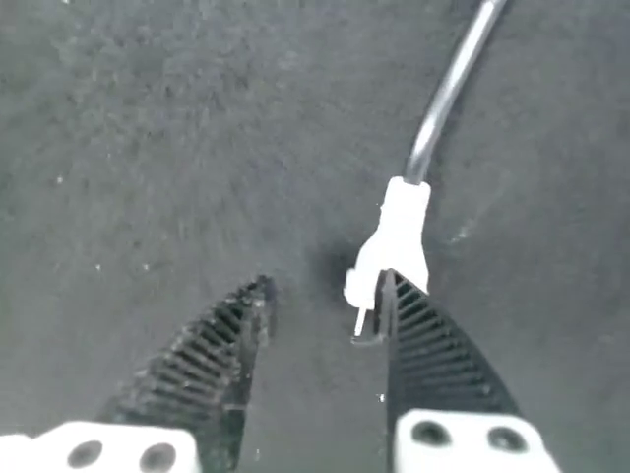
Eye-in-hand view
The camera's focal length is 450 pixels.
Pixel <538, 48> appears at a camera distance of 10.6cm.
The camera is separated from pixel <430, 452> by 7.1cm.
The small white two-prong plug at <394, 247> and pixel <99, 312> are 9.9cm apart.
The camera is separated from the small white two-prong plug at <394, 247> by 12.6cm.
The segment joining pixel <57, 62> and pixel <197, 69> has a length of 3.5cm.
